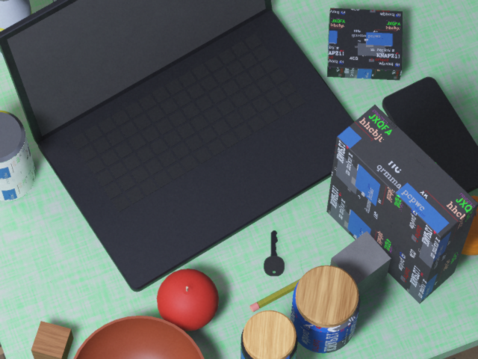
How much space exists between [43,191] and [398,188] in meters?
0.463

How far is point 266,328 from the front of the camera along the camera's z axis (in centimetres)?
185.6

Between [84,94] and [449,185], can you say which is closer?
[449,185]

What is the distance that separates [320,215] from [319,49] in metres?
0.219

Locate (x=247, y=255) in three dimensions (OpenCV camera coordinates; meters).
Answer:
(0.010, 0.089, 2.034)

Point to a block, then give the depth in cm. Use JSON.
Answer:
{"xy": [51, 342], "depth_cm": 195.5}

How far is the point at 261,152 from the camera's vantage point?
2072 mm

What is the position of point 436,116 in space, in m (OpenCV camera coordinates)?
(0.238, -0.076, 2.096)

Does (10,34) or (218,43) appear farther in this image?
(218,43)

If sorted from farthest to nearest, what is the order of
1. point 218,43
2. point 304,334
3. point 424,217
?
point 218,43, point 304,334, point 424,217

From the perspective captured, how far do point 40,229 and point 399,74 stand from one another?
472mm

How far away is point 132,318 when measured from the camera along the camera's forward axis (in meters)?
1.945

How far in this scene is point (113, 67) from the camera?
2.052 m

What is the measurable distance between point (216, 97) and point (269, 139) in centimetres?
8.4

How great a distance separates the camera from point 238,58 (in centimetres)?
212.0

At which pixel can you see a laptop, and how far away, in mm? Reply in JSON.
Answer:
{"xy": [172, 120], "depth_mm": 2087}

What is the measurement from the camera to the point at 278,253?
80.14 inches

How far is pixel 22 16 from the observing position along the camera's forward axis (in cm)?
203.3

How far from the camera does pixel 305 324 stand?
6.279ft
